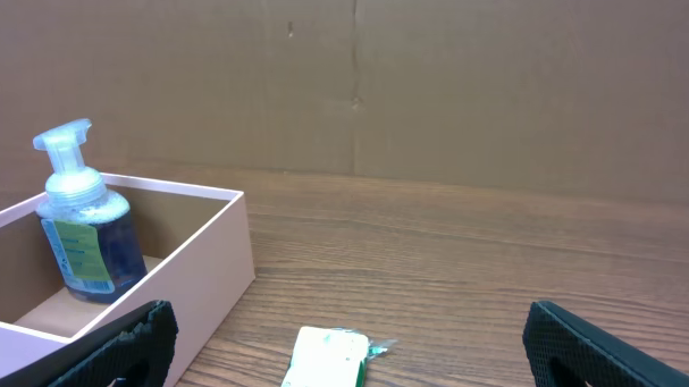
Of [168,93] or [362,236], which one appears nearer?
[362,236]

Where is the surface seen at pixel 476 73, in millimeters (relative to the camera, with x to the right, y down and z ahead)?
(194, -177, 538)

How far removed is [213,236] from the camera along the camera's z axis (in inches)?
12.05

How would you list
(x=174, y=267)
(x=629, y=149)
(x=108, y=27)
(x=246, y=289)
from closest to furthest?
(x=174, y=267), (x=246, y=289), (x=629, y=149), (x=108, y=27)

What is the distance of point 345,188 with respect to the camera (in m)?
0.604

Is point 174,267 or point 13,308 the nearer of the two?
point 174,267

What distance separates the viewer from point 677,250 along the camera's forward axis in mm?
454

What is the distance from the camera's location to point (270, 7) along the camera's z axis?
0.547 metres

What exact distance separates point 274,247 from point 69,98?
1.772 feet

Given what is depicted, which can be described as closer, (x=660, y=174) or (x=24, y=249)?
(x=24, y=249)

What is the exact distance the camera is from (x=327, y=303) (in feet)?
1.208

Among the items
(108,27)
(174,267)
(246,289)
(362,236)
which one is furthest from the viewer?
(108,27)

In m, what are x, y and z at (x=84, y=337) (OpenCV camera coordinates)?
(-0.051, 0.028, 0.072)

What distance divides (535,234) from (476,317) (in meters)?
0.192

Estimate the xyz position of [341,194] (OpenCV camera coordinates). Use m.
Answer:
(-0.005, 0.002, 0.586)

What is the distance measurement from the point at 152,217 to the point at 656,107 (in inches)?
26.74

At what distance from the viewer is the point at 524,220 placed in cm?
51.7

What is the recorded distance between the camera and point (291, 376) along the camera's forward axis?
0.265m

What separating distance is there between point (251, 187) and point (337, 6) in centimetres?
30.9

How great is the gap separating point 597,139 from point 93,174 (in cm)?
64.8

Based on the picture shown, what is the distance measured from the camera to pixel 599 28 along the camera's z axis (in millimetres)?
486

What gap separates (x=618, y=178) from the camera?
56.6cm
